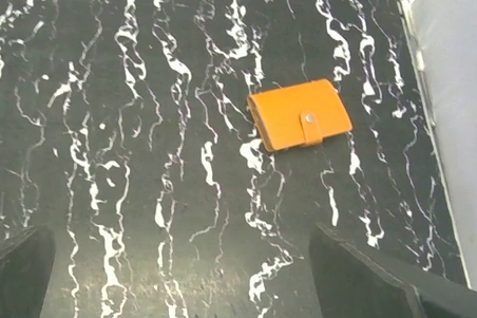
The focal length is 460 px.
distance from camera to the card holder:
53 centimeters.
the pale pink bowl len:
Not found.
